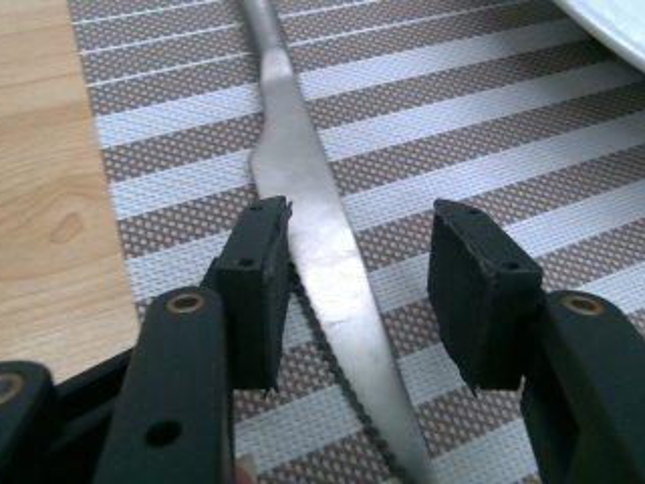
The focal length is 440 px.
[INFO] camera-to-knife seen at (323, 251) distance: 11.3 cm
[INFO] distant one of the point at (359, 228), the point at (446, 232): The point at (359, 228)
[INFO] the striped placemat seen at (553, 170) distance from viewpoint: 13.1 cm
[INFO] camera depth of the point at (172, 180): 11.9 cm
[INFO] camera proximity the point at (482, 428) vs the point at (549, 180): The point at (482, 428)
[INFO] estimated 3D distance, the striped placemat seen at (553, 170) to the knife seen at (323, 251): 7.6 cm
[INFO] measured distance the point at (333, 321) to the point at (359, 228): 2.7 cm
